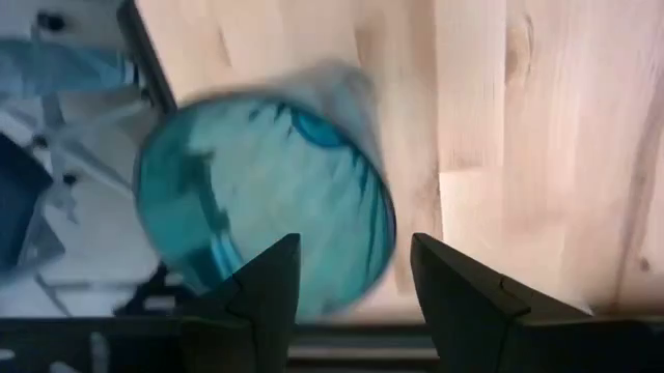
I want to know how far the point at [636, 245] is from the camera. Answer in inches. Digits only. 11
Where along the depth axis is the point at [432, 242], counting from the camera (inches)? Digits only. 4
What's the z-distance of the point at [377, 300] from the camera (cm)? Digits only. 35
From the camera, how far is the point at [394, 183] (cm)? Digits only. 28
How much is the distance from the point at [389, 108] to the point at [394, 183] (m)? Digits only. 0.06
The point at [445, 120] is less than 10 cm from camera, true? No.
